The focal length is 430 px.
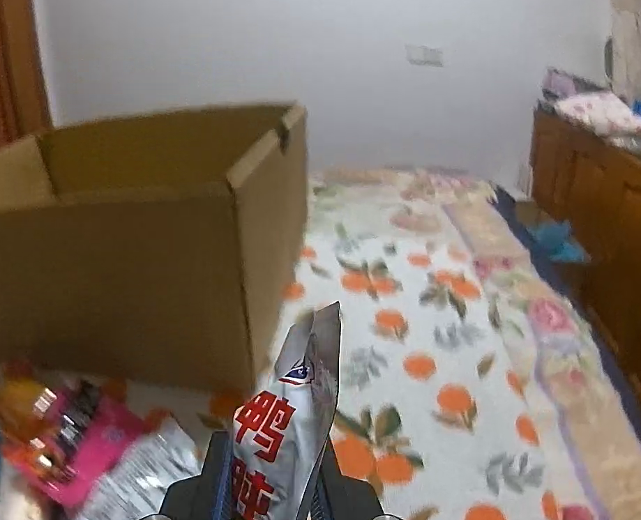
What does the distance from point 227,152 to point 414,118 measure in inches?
70.76

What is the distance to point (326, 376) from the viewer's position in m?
0.097

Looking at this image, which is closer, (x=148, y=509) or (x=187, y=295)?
(x=148, y=509)

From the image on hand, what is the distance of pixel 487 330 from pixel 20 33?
2.298 m

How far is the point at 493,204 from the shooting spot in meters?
1.242

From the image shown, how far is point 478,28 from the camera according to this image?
5.722 ft

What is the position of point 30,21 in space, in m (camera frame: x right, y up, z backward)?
(-1.381, 1.304, -1.571)

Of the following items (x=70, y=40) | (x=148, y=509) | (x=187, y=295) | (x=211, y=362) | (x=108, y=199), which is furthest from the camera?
(x=70, y=40)

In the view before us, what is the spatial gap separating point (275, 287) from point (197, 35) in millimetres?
1964

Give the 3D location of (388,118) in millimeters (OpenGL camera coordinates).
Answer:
(340, 691, -2002)

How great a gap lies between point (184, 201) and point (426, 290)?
211 mm

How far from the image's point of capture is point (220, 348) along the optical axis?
0.209 meters

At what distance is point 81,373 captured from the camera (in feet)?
0.775

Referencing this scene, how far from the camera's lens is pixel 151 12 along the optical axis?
5.661 feet

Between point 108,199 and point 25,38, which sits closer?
point 108,199

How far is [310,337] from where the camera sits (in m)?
0.106

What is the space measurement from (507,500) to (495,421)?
0.163 ft

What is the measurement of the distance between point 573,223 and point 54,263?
6.162ft

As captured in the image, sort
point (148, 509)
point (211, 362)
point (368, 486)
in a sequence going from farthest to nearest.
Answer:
point (211, 362) > point (148, 509) > point (368, 486)

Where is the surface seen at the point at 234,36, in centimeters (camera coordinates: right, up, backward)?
(-36.7, 107.3, -181.2)

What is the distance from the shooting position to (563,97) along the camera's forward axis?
1.634m

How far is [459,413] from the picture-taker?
21.6 cm

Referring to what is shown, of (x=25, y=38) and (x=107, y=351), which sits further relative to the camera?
(x=25, y=38)
